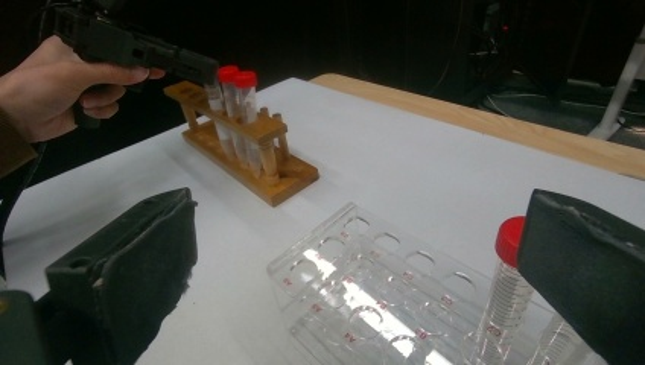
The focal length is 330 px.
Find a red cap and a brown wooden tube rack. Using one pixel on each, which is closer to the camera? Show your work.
Red cap: pixel (508, 234), depth: about 12.8 cm
Brown wooden tube rack: pixel (288, 175), depth: about 37.4 cm
Depths: 12.8 < 37.4
Closer to the camera: red cap
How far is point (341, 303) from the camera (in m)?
0.176
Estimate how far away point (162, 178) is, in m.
0.428
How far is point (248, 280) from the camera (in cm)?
28.2
